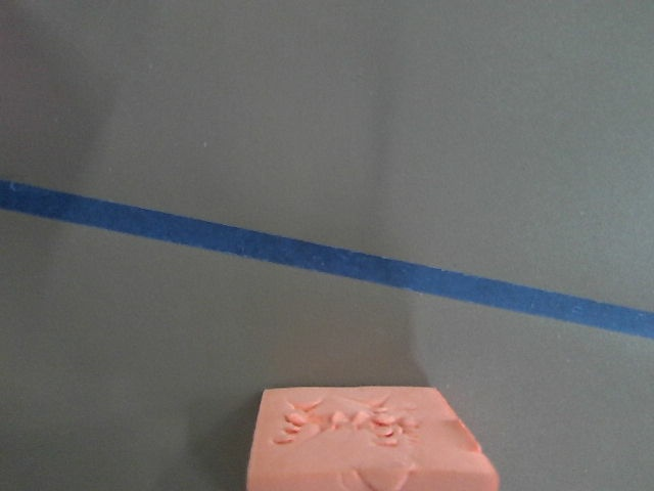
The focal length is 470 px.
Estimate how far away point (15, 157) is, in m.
0.159
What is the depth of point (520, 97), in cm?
17.0
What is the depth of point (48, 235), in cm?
16.1
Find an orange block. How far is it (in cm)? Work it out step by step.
Location: (323, 439)
Edges: (253, 438), (473, 438)
Span in pixels = 473 - 253 = 220 px
True span ≈ 5.9 cm
Distance = focal length · true span / span in pixels = 470 · 5.9 / 220 = 12.6 cm
